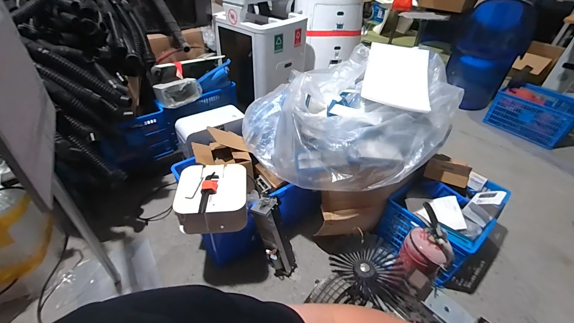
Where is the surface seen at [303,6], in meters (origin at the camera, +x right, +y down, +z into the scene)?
(0.115, -1.134, 2.002)

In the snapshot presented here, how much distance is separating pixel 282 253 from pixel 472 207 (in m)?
0.791

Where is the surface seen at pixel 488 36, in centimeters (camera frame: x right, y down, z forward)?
(162.8, -100.7, 226.2)

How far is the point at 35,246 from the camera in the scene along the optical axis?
1.004 m

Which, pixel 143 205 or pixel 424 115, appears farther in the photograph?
pixel 143 205

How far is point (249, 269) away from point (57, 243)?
81.6 cm

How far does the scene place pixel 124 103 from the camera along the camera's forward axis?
1.131 m

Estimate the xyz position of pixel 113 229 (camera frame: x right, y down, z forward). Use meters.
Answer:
(-0.834, 0.325, 1.293)

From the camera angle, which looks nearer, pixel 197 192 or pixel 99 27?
pixel 197 192

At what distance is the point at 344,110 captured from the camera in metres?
1.129

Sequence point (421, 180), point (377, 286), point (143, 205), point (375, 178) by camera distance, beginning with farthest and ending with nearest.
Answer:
point (143, 205) > point (421, 180) > point (375, 178) > point (377, 286)

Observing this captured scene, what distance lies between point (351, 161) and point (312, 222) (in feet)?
1.359

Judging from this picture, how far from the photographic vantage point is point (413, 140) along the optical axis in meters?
1.051

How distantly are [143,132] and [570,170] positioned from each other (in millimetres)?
2581

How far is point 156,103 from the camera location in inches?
58.26

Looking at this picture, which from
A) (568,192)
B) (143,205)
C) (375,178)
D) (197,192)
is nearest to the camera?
(197,192)

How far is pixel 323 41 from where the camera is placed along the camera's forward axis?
1.987m

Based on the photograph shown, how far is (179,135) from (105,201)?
0.470 m

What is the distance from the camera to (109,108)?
109.0 centimetres

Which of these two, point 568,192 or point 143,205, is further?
point 568,192

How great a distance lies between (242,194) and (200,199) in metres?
0.145

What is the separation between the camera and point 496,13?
2.154m

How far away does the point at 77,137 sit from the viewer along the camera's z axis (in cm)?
103.2
